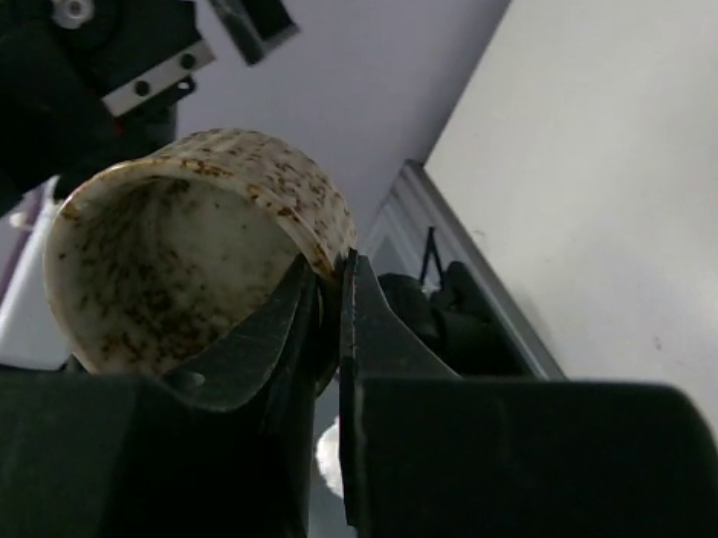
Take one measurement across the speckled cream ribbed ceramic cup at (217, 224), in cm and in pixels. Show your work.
Actual size ≈ 7.4 cm
Edges: (55, 317), (318, 167)
Apparent size = √((318 − 55)² + (317 − 167)²) = 303 px
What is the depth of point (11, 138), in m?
0.22
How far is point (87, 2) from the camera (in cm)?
22.0
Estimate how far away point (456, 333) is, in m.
0.56
